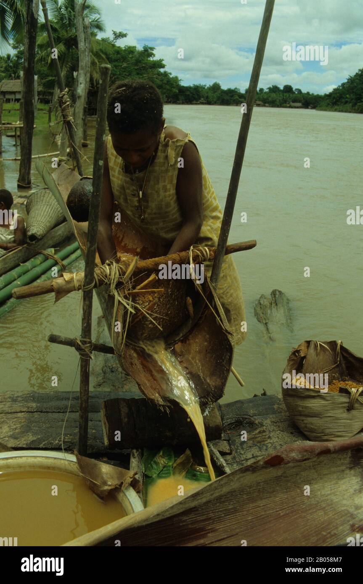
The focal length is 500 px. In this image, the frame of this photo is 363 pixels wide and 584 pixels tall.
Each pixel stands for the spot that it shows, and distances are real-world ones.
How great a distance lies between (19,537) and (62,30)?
27.3 meters

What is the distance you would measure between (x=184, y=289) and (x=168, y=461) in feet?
2.86

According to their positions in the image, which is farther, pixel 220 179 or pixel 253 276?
pixel 220 179

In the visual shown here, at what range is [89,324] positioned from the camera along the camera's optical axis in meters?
2.26

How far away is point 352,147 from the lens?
68.8ft

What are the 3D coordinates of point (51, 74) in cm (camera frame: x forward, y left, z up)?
(2453, 637, 1073)

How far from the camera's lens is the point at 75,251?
6.92 meters

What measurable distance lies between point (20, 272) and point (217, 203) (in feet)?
11.0

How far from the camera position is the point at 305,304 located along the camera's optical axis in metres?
6.20

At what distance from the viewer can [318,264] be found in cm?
769

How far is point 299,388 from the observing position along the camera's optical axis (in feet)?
8.75

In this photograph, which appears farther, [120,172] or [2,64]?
[2,64]

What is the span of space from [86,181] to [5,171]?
9366 millimetres

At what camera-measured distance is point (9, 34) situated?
18.4m

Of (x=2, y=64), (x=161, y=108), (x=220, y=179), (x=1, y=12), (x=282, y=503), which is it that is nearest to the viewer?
(x=282, y=503)

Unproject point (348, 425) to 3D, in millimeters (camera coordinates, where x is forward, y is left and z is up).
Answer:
(2666, -895, -716)

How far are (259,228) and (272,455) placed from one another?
317 inches

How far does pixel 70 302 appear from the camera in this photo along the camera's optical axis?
5641 millimetres

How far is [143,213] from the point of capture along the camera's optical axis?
271cm

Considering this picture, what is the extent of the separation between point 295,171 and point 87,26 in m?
7.32

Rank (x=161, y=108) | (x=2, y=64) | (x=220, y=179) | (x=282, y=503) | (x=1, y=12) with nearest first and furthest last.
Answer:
(x=282, y=503) → (x=161, y=108) → (x=220, y=179) → (x=1, y=12) → (x=2, y=64)

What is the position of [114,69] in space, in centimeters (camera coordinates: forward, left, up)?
(3194, 431, 1429)

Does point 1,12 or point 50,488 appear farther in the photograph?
point 1,12
